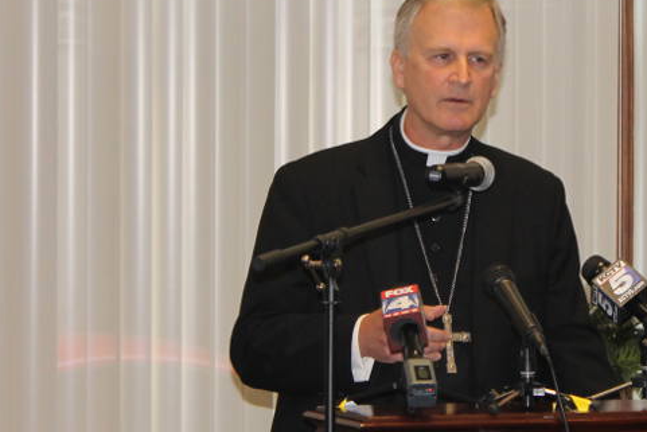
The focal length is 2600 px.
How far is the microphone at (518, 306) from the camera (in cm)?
475.0
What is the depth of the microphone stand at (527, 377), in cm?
490.2
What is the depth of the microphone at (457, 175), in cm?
517.6
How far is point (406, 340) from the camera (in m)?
4.820
